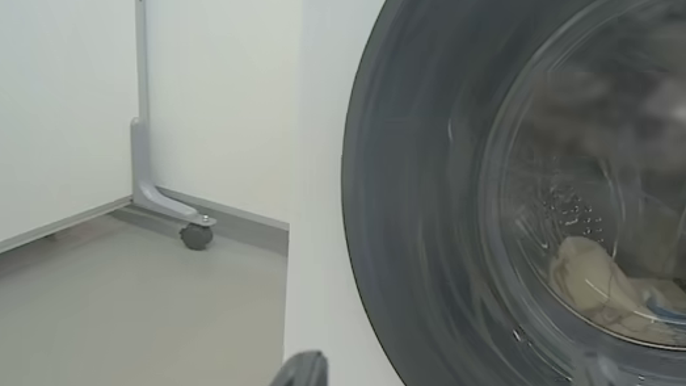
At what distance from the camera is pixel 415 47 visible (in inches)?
16.25

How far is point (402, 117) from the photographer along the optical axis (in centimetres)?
43.1

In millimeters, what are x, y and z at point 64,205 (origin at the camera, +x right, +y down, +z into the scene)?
(-466, 27, 1186)

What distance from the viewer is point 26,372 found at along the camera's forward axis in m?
0.96

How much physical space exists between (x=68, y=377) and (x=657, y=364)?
31.80 inches

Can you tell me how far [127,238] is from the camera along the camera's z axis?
1.37 metres

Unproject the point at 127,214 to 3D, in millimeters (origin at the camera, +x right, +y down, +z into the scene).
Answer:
(-438, 51, 1426)

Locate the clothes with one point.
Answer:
[615, 278]

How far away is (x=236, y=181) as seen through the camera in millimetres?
1179

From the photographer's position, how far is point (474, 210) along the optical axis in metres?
0.47

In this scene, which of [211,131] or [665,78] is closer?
[665,78]

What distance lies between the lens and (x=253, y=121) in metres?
1.11

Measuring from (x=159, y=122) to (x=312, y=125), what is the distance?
78.7cm

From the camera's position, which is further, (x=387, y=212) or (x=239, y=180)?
(x=239, y=180)

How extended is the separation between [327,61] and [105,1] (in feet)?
2.47

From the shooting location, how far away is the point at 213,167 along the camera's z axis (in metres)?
1.19

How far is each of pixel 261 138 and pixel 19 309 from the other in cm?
48.3
